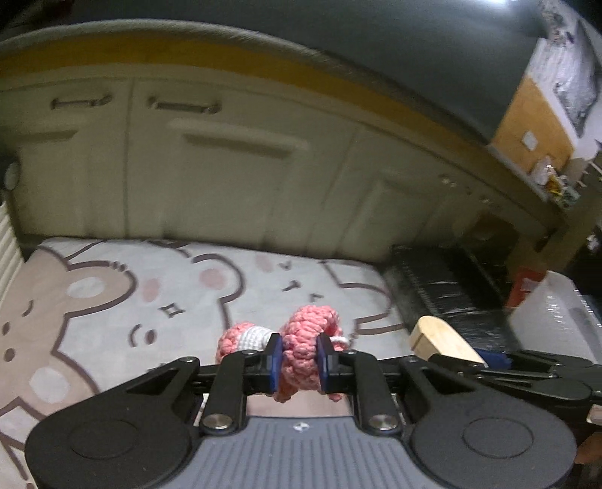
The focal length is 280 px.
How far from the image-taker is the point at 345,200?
0.507 metres

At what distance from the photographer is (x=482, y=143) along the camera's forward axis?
415mm

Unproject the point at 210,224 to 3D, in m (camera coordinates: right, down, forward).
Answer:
(-0.160, -0.089, 0.477)

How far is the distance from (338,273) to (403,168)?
24.8 cm

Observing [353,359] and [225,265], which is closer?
[353,359]

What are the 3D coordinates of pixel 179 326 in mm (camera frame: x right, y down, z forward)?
(-170, 73, 367)

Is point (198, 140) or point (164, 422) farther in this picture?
point (198, 140)

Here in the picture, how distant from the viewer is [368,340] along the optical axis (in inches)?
18.48

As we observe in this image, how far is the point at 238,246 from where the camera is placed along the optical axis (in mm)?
527

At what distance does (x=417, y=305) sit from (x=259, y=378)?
48.3 centimetres

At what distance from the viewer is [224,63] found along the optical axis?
26.5cm

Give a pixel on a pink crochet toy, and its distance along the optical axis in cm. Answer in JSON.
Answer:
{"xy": [304, 350], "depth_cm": 13.7}

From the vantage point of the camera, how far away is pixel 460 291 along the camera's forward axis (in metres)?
0.529

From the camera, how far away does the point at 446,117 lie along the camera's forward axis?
365 millimetres

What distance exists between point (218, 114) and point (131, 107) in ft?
0.431

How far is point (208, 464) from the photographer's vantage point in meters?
0.046

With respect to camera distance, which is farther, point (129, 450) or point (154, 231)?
point (154, 231)

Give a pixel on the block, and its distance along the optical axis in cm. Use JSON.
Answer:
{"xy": [440, 340], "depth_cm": 21.9}

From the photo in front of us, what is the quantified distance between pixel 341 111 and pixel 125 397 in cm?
42.5
